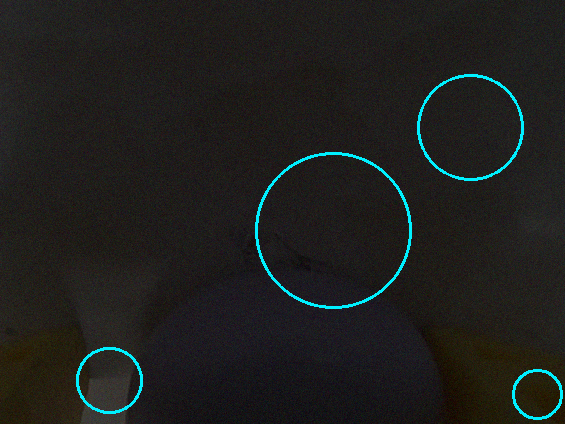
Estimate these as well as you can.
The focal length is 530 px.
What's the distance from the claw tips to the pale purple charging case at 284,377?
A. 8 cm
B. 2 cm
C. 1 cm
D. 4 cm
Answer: B
